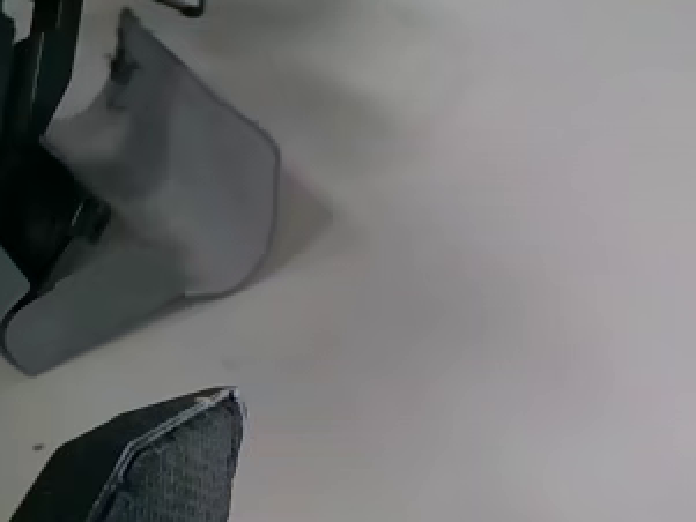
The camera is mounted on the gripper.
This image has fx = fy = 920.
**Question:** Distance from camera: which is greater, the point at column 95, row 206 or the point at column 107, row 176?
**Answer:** The point at column 107, row 176.

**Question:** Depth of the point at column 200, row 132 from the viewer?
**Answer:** 38.6cm.

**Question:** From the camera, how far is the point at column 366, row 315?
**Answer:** 32.8cm.

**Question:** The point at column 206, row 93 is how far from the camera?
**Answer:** 39.1cm.

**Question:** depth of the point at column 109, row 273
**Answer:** 31.6cm.

